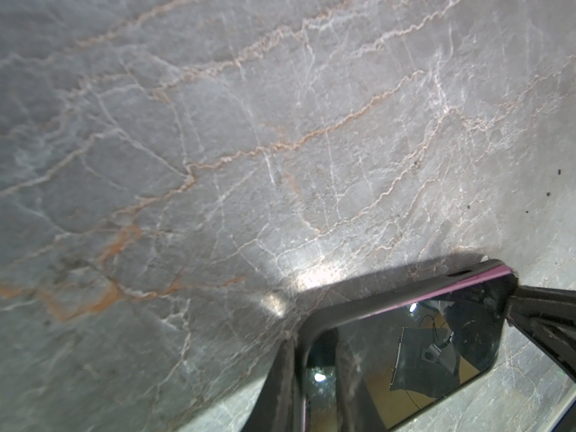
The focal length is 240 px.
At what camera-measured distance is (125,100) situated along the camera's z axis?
7.1 centimetres

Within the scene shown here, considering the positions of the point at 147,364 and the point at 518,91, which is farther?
the point at 518,91

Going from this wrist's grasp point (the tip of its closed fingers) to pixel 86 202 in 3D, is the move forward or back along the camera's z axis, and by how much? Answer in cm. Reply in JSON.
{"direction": "back", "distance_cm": 2.2}

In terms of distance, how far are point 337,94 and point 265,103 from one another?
0.093ft

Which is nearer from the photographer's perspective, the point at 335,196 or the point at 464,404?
the point at 335,196

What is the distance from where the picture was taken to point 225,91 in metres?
0.078

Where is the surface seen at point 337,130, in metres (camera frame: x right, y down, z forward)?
(0.020, -0.031, 0.093)

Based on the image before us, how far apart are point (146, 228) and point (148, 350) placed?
37 mm

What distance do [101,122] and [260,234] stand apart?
0.174 ft

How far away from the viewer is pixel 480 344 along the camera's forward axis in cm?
13.5

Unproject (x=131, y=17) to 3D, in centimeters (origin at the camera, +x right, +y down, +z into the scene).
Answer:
(-4.0, -4.9, 6.8)

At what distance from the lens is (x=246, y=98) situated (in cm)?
8.0

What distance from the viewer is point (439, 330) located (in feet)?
0.390

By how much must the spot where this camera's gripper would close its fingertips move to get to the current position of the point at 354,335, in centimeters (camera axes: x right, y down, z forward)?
(1.8, -0.3, 0.6)

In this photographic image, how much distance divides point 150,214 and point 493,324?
18.9 centimetres

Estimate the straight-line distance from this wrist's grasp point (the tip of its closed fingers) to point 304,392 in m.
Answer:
0.015

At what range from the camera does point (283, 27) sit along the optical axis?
8.0 cm

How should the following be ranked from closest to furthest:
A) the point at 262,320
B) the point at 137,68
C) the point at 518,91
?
the point at 137,68
the point at 262,320
the point at 518,91

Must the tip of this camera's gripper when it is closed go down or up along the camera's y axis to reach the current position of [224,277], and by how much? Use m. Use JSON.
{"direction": "up", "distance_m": 0.030}

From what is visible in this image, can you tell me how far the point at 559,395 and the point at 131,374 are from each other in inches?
15.85

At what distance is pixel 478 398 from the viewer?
0.168m

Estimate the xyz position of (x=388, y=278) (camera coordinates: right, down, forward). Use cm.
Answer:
(5.1, 2.9, 11.5)

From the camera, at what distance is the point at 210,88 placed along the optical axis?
0.077 m

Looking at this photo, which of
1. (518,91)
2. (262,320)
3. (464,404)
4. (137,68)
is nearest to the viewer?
(137,68)

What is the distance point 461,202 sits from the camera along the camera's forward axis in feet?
0.412

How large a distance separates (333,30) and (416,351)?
0.458 ft
